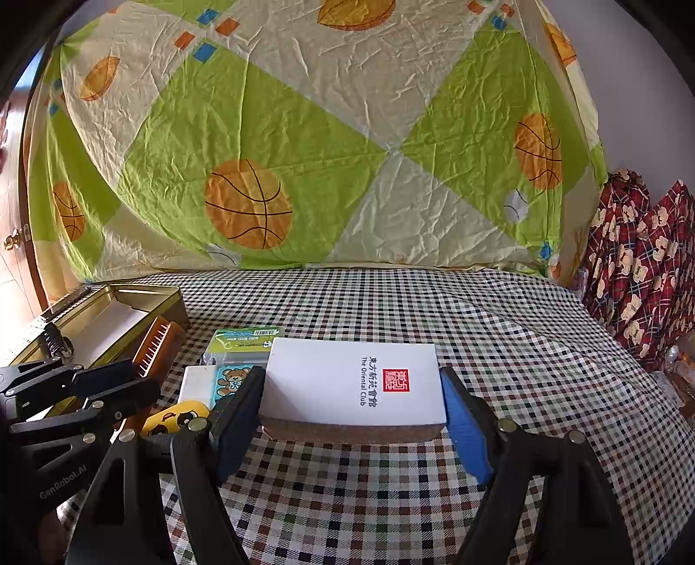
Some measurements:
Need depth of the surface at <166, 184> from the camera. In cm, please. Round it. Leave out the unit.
36

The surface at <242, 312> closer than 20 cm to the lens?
no

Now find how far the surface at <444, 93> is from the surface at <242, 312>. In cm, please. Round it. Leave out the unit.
47

